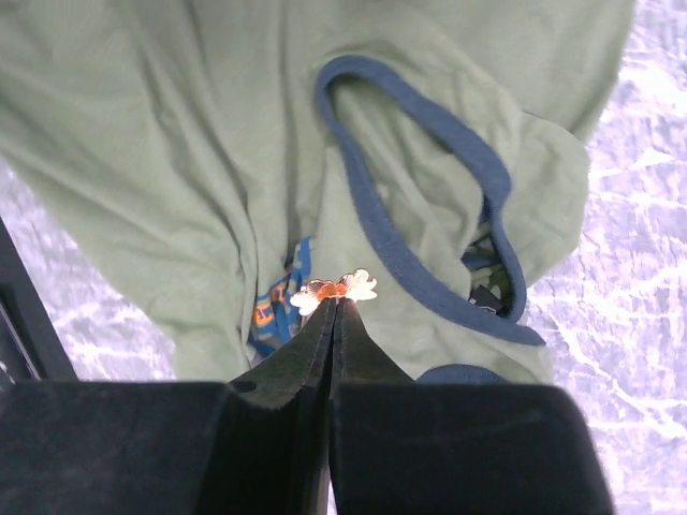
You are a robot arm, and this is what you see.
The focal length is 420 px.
What depth does the camera see the spot at pixel (191, 217) at?
A. 43 centimetres B. 25 centimetres
B.
Depth reading at the brooch at (335, 288)?
A. 15 centimetres B. 32 centimetres C. 47 centimetres D. 22 centimetres
A.
Depth reading at the spot at pixel (334, 249)?
A. 8 centimetres B. 23 centimetres C. 14 centimetres
B.
At what distance from the camera does the spot at pixel (350, 236) appear?
A. 9 centimetres B. 15 centimetres C. 37 centimetres D. 23 centimetres
D.
What depth would a depth sensor at the camera report for the spot at pixel (658, 454)?
A. 68 centimetres B. 19 centimetres C. 10 centimetres D. 36 centimetres
D.
Between the brooch at (335, 288) and the spot at pixel (191, 217), how far is it?
A. 7 centimetres B. 14 centimetres
B.
Which would the camera see as farther away: the spot at pixel (609, 131) or the spot at pixel (62, 170)?
A. the spot at pixel (62, 170) B. the spot at pixel (609, 131)
B.
